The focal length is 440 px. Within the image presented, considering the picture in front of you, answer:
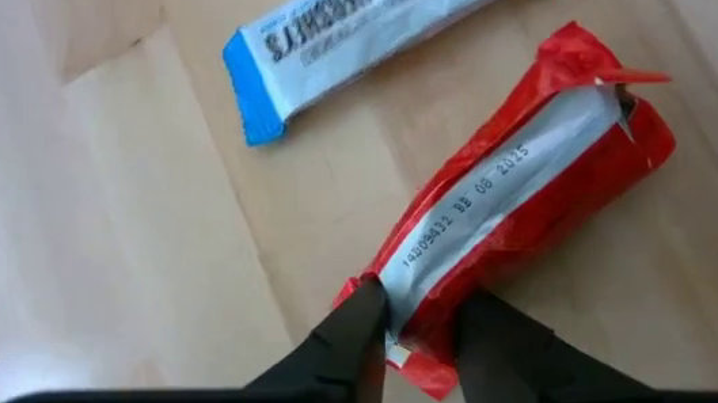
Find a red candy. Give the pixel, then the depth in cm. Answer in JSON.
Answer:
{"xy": [525, 205], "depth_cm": 9.1}

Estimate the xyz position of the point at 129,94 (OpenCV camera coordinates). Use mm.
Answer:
(-71, -33, 141)

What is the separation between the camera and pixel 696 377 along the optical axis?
0.309 feet

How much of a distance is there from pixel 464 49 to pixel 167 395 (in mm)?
106

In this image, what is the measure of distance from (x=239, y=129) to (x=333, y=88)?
3.3cm

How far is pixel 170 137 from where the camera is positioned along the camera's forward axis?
0.136m

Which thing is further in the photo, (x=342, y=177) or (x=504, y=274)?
(x=342, y=177)

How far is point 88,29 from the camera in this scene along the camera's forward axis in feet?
0.486

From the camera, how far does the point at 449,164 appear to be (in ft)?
0.325

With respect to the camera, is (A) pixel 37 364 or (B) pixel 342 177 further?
(A) pixel 37 364

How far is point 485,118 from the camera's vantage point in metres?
0.112

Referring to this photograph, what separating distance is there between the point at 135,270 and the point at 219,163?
0.042m

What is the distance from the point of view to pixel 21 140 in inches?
5.95

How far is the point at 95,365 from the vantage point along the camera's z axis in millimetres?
136

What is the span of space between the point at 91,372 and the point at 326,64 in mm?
117

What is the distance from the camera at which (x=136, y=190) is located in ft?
0.451

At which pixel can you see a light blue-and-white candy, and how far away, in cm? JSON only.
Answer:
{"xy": [376, 27], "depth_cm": 11.0}

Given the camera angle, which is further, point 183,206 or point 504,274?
point 183,206

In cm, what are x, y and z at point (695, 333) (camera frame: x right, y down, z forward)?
(7.7, 3.0, 9.5)
